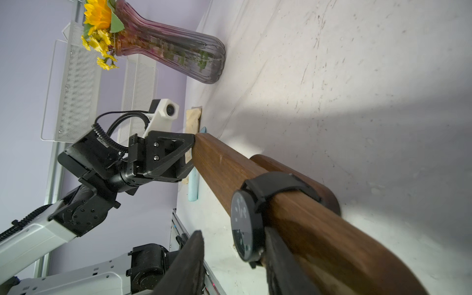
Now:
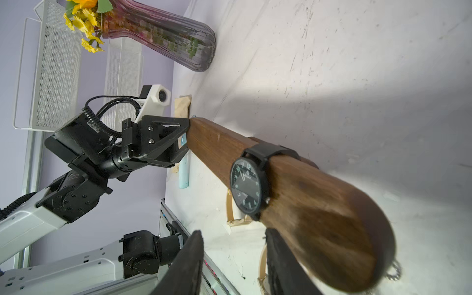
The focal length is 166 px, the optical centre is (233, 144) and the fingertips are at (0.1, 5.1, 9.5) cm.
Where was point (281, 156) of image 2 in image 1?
[288, 193]
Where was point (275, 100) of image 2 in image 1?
[285, 115]
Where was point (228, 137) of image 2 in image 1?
[231, 161]
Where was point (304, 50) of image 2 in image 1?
[316, 61]
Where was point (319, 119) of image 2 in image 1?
[334, 139]
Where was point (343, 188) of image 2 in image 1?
[368, 251]
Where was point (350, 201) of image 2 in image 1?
[379, 275]
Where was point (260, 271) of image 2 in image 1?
out of view
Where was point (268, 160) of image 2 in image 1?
[267, 200]
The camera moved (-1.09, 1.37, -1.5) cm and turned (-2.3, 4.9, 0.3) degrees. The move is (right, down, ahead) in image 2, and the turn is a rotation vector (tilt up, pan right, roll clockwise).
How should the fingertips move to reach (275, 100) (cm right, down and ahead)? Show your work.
In image 1: (285, 115)
Lens distortion: small
Without the rotation = (285, 115) rotated by (2.3, -4.9, -0.3) degrees = (270, 109)
Disparity in y = 109 − 100 = 9 px, too small to triangulate
Depth by eye ≈ 23.2 cm
Right of the camera ≈ 5.9 cm
Down from the camera ≈ -5.7 cm
From the fingertips = (right, down, depth) − fingertips = (5.9, -5.7, 23.2) − (0.1, 5.1, 9.5) = (5.8, -10.8, 13.7) cm
Between the fingers? no
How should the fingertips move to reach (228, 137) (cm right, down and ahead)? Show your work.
In image 1: (231, 161)
Lens distortion: small, but non-square pixels can throw off triangulation
Depth by eye ≈ 16.8 cm
Right of the camera ≈ -0.4 cm
Down from the camera ≈ -0.6 cm
From the fingertips = (right, down, depth) − fingertips = (-0.4, -0.6, 16.8) − (0.1, 5.1, 9.5) = (-0.5, -5.7, 7.3) cm
Between the fingers? no
